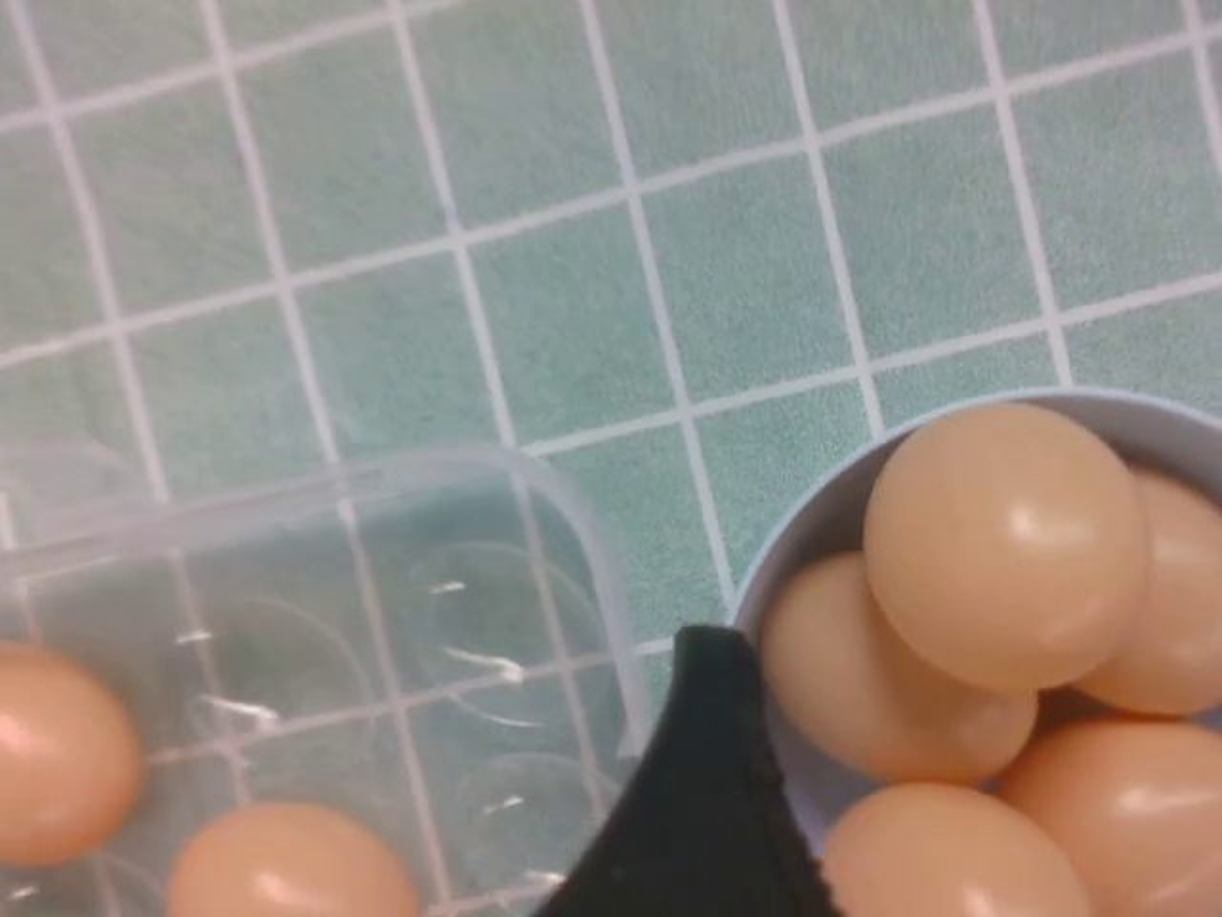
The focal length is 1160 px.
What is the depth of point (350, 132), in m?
0.249
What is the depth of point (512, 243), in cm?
24.5
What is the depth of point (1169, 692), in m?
0.201
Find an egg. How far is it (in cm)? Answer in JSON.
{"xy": [287, 872], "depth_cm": 22.5}
